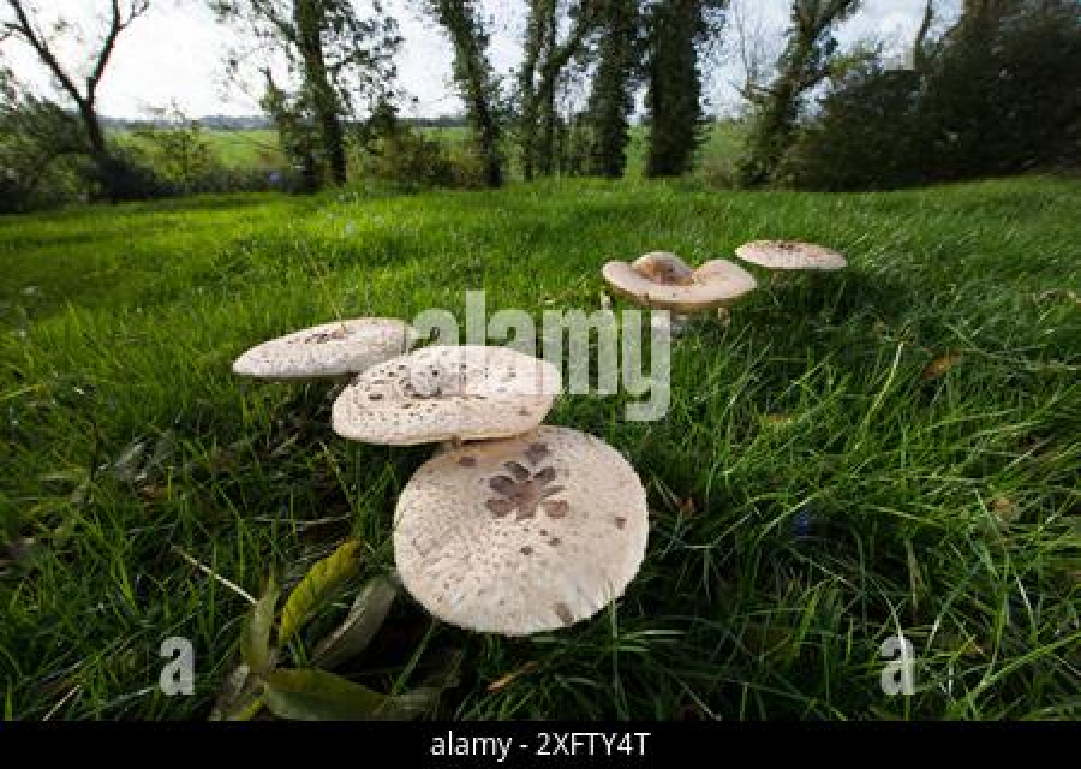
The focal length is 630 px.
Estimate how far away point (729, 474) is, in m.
0.468
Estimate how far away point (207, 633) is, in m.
0.394
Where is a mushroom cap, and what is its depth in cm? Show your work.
Location: (522, 532)
Opposite edges: (395, 556), (647, 508)
Size in the image = √((647 − 395)² + (556 − 508)²) = 257 px
Actual size ≈ 16.0 cm
Depth = focal length × actual size / size in the image = 630 × 16.0 / 257 = 39.2 cm
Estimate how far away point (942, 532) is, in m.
0.447
